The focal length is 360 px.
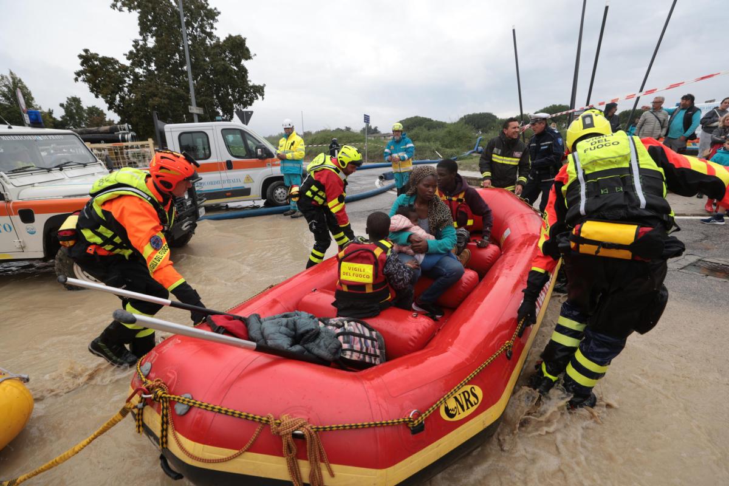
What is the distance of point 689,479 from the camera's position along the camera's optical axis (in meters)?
1.85

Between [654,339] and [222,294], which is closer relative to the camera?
[654,339]

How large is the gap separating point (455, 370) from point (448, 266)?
3.44 feet

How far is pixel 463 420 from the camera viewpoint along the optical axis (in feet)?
5.89

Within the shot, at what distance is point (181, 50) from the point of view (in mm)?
17594

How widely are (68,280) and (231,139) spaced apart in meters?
6.71

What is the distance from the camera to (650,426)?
7.13ft

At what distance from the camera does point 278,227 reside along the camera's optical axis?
6918 millimetres

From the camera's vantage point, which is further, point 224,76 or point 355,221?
point 224,76

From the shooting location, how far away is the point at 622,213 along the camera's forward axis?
1.74 metres

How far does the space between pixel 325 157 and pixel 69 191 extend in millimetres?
3055

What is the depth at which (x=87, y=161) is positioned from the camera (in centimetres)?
528

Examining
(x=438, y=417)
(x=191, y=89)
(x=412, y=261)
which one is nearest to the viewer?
(x=438, y=417)

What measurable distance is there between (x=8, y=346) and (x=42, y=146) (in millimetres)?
2873

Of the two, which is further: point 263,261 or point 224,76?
point 224,76

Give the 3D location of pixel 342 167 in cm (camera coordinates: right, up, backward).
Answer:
(-24, 84, -403)

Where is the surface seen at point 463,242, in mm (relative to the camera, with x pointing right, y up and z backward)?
(898, 3, -3309)

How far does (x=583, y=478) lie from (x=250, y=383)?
1.78 m

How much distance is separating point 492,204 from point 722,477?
2793 mm

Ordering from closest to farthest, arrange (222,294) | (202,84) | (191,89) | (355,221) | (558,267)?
(558,267) < (222,294) < (355,221) < (191,89) < (202,84)

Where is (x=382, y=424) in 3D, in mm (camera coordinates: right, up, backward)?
(77, -779, -1563)

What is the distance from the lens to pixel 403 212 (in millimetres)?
3104

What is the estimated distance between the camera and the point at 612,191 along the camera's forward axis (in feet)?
5.89
